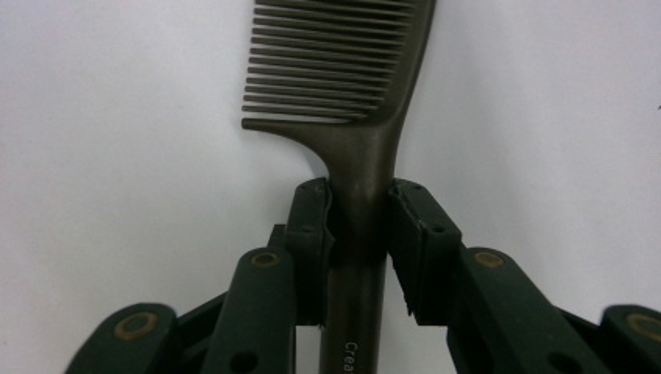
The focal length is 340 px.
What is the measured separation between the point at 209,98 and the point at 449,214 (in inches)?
3.34

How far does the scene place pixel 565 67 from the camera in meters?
0.112

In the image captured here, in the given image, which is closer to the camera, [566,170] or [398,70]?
[398,70]

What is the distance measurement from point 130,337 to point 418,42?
3.29 inches

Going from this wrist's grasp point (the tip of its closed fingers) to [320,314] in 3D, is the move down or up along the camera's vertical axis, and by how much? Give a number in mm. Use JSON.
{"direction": "down", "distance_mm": 20}

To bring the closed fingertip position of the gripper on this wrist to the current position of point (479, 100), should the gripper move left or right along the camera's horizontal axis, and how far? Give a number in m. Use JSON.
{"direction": "right", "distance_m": 0.040}

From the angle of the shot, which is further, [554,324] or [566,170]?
[566,170]

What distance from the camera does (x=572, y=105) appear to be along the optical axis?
11.4 cm

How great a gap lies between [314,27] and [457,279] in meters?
0.064

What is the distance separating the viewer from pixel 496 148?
11.3 centimetres

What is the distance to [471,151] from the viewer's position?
0.368 ft

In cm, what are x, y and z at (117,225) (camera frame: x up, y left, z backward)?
(-1.2, 6.3, -10.0)

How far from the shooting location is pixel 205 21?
9.5cm

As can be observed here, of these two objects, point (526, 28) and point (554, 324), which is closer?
point (554, 324)

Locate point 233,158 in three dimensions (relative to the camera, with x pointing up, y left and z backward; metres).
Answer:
(0.009, 0.029, -0.102)

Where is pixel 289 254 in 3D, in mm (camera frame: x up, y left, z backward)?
(-14, 8, -68)

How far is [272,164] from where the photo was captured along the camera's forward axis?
0.104 meters

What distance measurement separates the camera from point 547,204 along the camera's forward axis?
0.119 meters

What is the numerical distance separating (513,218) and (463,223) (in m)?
0.019

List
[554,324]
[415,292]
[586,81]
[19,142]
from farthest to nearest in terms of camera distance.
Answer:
1. [586,81]
2. [19,142]
3. [415,292]
4. [554,324]

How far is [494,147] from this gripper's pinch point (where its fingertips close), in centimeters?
5.0

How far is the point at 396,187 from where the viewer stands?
0.283ft

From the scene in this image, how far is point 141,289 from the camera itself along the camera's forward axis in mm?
104

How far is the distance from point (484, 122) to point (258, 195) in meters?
0.077

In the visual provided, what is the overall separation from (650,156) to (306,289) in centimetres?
13.6

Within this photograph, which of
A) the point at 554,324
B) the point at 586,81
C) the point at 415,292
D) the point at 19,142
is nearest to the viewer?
the point at 554,324

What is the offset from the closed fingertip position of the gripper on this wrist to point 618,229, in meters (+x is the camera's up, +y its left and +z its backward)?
(-0.010, -0.098, -0.013)
